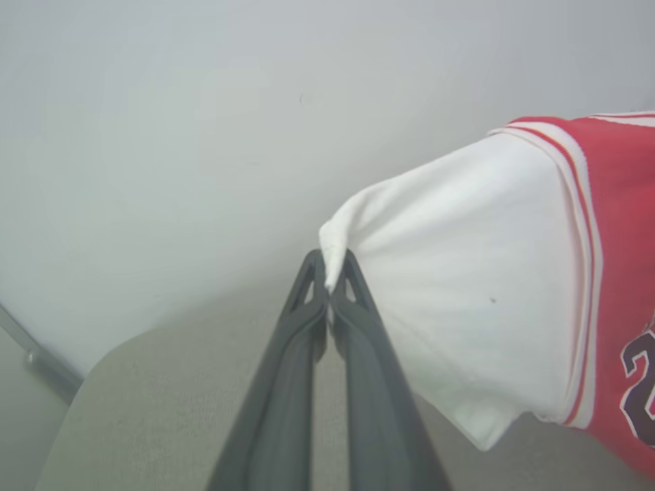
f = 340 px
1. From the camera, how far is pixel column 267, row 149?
Approximately 0.559 metres.
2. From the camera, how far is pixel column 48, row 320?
Approximately 0.678 metres.
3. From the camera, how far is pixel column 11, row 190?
Approximately 0.537 metres.
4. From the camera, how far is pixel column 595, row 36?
Approximately 0.526 metres.
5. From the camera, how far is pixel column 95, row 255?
Approximately 0.617 metres.
